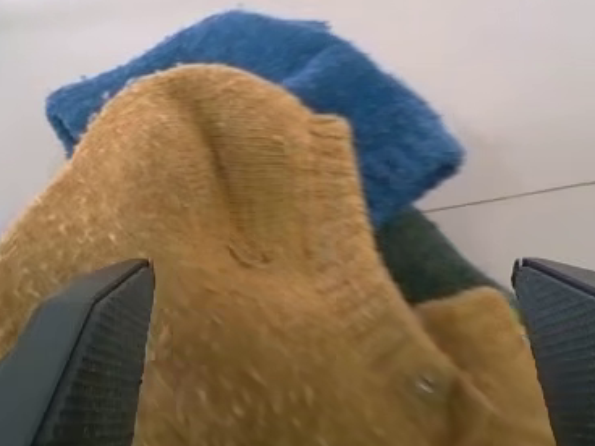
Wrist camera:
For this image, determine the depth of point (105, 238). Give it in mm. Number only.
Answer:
120
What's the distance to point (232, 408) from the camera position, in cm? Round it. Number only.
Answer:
10
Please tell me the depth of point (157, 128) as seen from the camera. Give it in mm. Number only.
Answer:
135
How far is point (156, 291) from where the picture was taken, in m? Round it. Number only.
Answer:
0.11
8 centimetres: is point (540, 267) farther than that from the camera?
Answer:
Yes.
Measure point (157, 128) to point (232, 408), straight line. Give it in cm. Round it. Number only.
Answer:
6
